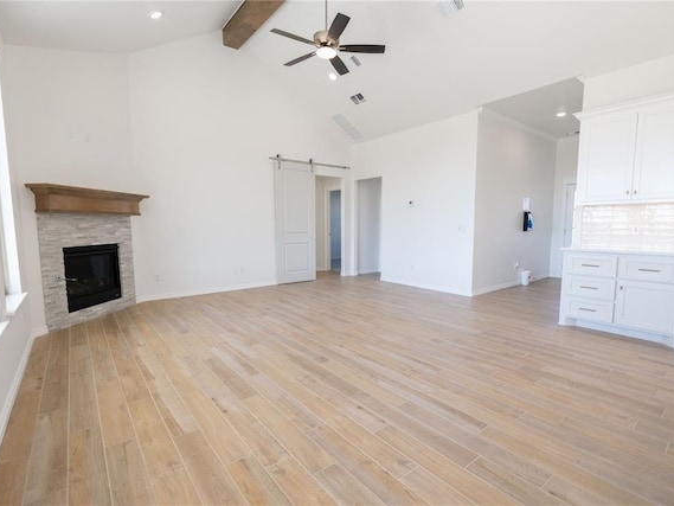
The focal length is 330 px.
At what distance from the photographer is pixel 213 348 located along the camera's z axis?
10.7ft

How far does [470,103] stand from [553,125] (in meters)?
2.10

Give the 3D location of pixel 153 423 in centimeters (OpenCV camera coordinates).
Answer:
(-112, 104, 206)

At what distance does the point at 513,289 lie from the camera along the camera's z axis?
5.94m

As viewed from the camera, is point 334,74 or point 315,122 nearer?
point 334,74

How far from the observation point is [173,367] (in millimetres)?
2847

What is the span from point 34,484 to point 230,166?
16.9 feet

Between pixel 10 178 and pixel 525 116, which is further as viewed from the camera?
pixel 525 116

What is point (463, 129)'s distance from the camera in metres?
5.40

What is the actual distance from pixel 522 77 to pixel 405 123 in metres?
2.19

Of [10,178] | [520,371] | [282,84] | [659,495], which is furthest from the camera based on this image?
[282,84]

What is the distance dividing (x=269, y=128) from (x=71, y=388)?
5197mm

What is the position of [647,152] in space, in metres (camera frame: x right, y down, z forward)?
(3.23, -1.05, 3.38)

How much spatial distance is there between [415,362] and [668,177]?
320cm

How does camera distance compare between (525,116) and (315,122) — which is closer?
(525,116)

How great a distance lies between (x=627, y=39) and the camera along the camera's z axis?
3347 mm

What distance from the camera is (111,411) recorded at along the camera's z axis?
2205mm

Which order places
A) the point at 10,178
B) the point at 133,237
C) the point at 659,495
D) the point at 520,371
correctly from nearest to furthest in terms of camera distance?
the point at 659,495, the point at 520,371, the point at 10,178, the point at 133,237

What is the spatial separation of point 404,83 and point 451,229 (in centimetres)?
248

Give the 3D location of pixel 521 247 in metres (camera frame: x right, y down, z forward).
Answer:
(3.61, -0.12, 6.40)

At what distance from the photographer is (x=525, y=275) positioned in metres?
6.34

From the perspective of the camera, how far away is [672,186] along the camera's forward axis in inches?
129

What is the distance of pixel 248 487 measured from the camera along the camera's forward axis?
5.11 feet
